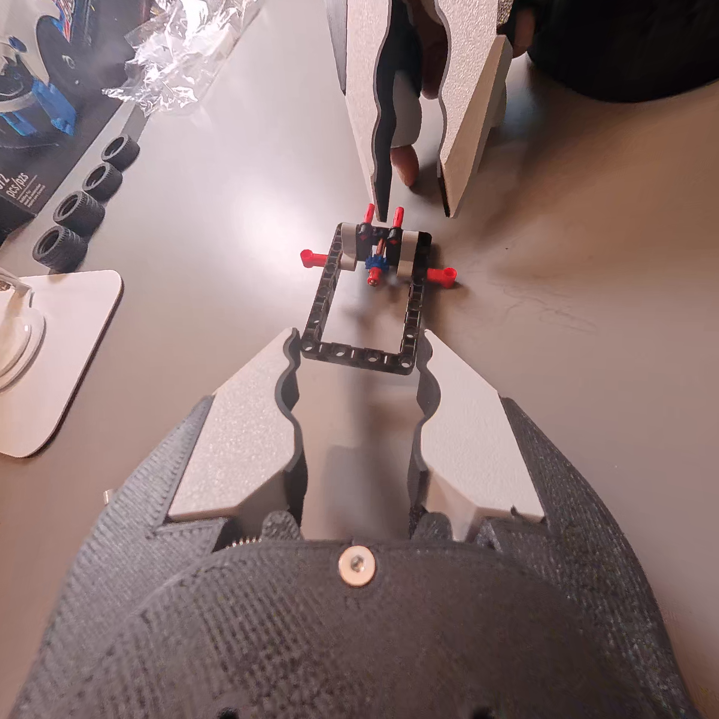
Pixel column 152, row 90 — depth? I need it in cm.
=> Pixel column 152, row 90 lies at roughly 38.9 cm from the camera.
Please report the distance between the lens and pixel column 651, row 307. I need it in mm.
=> Pixel column 651, row 307 lies at roughly 134 mm from the camera.
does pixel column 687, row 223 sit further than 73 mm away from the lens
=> Yes.
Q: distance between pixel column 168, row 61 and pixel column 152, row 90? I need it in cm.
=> The distance from pixel column 168, row 61 to pixel column 152, row 90 is 4.2 cm.
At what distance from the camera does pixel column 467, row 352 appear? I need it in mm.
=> The distance between the lens and pixel column 467, row 352 is 153 mm.
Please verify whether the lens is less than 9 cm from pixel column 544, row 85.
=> No.
